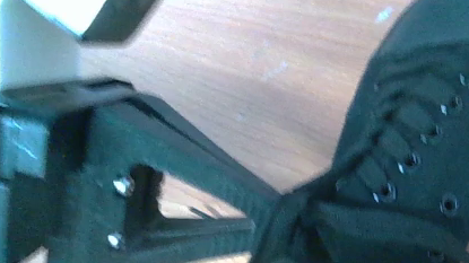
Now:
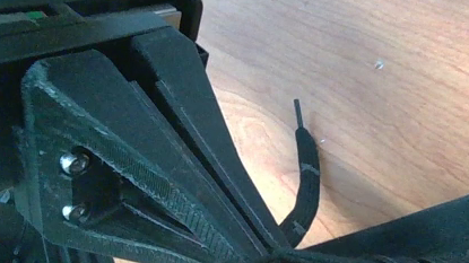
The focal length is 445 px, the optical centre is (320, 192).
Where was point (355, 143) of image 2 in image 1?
hidden
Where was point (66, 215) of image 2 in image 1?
moved
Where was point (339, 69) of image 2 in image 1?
[288, 180]
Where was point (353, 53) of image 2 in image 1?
[299, 165]
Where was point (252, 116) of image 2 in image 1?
hidden
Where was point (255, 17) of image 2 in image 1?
hidden
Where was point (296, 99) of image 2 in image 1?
hidden
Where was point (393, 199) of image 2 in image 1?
out of view
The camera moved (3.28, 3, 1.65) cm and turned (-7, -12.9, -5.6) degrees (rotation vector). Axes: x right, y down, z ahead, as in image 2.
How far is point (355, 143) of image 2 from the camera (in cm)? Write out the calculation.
In image 1: hidden, so can't triangulate
Depth by eye ~ 22.3 cm
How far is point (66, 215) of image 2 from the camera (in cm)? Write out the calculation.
In image 1: it moved, so can't triangulate
Depth by eye ~ 13.1 cm
